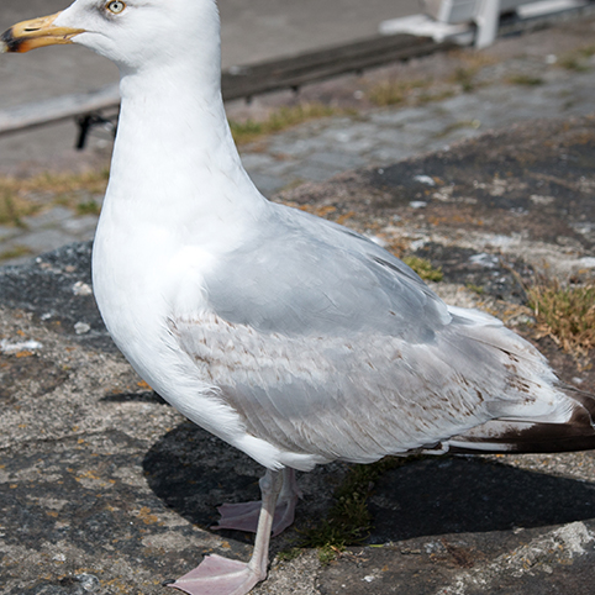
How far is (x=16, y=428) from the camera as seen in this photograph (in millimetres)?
3193

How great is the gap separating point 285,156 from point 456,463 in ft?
15.4

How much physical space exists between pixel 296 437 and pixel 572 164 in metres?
2.76

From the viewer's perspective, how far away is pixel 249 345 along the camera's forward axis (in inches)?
104

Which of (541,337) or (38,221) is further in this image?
(38,221)

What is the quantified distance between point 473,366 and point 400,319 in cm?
21

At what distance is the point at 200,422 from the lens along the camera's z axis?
2753 mm

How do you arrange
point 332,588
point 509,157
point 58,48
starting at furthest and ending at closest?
1. point 58,48
2. point 509,157
3. point 332,588

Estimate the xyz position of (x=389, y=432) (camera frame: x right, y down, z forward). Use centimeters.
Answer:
(22, 32, 271)

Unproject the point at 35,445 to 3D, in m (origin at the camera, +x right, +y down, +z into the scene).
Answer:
(-0.73, 0.41, 3.13)

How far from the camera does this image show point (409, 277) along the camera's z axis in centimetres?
294

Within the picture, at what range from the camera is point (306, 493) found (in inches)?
123

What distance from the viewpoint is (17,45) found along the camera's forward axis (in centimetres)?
286

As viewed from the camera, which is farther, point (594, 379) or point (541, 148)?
point (541, 148)

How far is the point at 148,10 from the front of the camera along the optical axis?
8.65 feet

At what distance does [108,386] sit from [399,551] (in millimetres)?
1124

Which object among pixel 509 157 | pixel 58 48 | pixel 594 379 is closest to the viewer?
pixel 594 379

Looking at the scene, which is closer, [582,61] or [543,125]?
[543,125]

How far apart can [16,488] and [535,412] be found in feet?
4.44

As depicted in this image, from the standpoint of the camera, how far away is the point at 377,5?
41.7 feet

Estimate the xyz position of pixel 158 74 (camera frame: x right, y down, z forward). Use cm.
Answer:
(-33, -53, 268)

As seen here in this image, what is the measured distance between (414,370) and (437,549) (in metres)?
0.45

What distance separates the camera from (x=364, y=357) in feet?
8.87
